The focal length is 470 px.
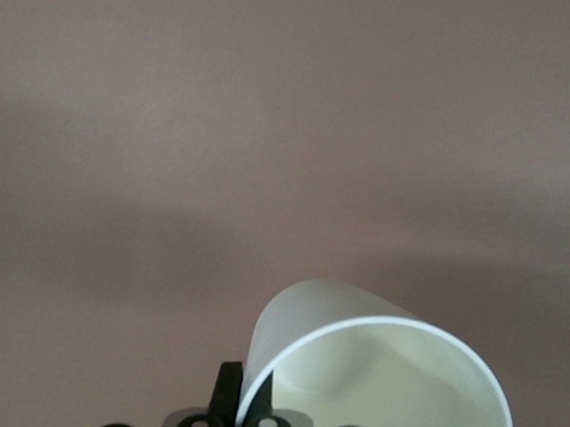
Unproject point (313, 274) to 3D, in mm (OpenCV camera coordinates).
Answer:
(20, 44, 334)

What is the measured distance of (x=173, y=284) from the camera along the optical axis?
342mm

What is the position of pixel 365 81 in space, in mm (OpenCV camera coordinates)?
(53, -88, 315)

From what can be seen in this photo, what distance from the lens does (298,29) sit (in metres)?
0.314

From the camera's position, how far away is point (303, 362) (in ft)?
0.695

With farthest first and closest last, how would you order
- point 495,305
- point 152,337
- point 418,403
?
1. point 152,337
2. point 495,305
3. point 418,403

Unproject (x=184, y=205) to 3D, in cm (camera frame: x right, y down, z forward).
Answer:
(-7.2, -0.5, 33.4)

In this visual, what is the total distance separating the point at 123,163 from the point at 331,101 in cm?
15.3

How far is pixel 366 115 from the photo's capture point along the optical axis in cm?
31.8

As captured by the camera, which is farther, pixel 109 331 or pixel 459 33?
pixel 109 331

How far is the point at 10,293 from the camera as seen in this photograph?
35.3cm

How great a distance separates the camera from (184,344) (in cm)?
34.7

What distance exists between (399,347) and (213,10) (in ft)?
0.811

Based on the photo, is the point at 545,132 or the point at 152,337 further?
the point at 152,337

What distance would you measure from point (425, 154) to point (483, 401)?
8.22 inches

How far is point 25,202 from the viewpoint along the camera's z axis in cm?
34.3

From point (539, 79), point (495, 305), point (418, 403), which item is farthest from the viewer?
point (495, 305)

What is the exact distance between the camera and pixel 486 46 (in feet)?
1.007

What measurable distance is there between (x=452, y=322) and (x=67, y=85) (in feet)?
1.052

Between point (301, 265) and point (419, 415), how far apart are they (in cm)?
17.3

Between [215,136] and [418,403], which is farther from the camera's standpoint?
[215,136]

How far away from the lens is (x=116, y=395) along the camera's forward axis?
1.171 ft

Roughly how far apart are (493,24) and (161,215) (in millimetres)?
256
